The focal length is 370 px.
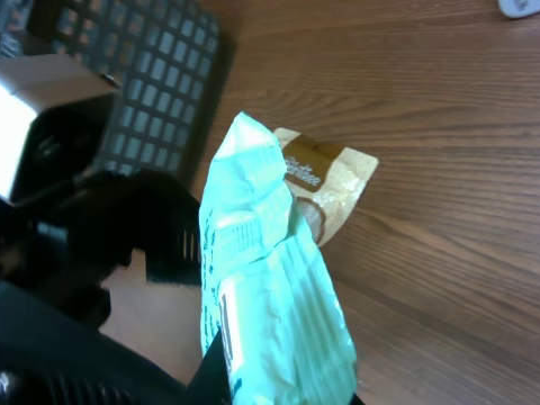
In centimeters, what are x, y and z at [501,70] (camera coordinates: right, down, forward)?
(20.5, -11.7, 31.4)

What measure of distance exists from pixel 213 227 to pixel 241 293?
19 mm

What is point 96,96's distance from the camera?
134mm

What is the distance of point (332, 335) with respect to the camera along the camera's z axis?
0.219 ft

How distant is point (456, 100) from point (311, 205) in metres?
0.177

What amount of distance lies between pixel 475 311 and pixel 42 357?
30.4 cm

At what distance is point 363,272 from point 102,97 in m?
0.300

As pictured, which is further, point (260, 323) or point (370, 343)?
point (370, 343)

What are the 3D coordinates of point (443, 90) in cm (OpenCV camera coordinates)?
(16.8, -10.8, 34.6)

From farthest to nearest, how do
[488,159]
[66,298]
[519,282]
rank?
1. [488,159]
2. [519,282]
3. [66,298]

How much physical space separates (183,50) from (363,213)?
13.05 inches

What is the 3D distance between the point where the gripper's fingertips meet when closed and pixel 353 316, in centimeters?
29.4

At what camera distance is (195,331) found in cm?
51.8

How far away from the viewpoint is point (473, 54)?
333 mm

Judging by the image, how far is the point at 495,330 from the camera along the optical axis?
0.929ft

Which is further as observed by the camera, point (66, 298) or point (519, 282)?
point (519, 282)

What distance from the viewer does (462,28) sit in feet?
1.130

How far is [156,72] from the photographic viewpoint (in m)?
0.481

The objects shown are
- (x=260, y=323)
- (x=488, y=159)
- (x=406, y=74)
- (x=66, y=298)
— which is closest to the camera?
(x=260, y=323)

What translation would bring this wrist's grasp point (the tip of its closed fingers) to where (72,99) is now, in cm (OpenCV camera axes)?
(-6.9, -6.9, 2.9)

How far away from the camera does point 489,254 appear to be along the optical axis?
0.968 feet

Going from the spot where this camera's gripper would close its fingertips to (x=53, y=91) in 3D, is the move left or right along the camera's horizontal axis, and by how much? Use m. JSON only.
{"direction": "left", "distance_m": 0.073}

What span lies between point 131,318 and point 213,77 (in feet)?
1.395

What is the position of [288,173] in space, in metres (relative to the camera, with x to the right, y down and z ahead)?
(0.022, -0.033, 0.426)

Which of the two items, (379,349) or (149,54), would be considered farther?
(149,54)

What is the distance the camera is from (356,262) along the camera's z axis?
0.374m

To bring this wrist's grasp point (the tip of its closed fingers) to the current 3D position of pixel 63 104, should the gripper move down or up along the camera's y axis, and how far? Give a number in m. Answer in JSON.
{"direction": "up", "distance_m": 0.067}
